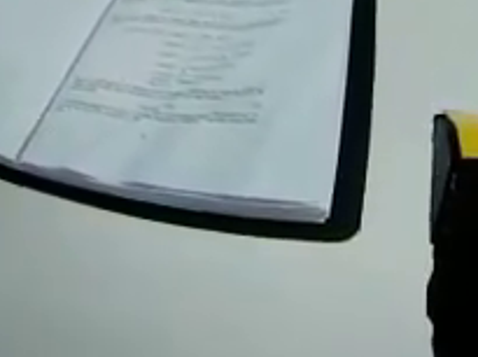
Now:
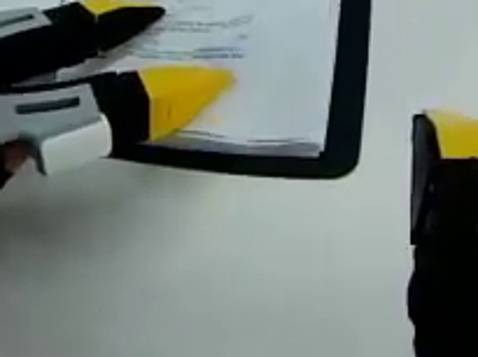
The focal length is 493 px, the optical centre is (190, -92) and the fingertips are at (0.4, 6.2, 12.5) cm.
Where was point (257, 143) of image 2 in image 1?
[266, 205]
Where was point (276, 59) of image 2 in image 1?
[286, 128]
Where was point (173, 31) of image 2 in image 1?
[187, 97]
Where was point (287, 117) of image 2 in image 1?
[294, 182]
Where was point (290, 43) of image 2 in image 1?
[299, 115]
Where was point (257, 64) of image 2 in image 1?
[268, 131]
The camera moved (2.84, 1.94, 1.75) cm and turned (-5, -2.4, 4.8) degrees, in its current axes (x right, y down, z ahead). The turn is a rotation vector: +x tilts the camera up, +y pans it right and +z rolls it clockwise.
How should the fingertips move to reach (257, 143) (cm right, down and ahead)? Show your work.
Same point in image 1: (266, 205)
Lens distortion: too large to triangulate
Estimated depth ≈ 19.2 cm
Right of the camera ≈ 2.8 cm
Down from the camera ≈ 10.0 cm
From the fingertips = (right, down, depth) − fingertips = (2.8, 10.0, 19.2) − (0.4, 6.2, 12.5) = (2.4, 3.8, 6.7) cm
Between the fingers? no
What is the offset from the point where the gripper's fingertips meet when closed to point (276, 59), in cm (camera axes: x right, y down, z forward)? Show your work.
Same point in image 1: (286, 128)
Lens distortion: too large to triangulate
Estimated depth ≈ 22.2 cm
Right of the camera ≈ 4.0 cm
Down from the camera ≈ 7.1 cm
From the fingertips = (right, down, depth) − fingertips = (4.0, 7.1, 22.2) − (0.4, 6.2, 12.5) = (3.6, 0.9, 9.7) cm
Between the fingers? no
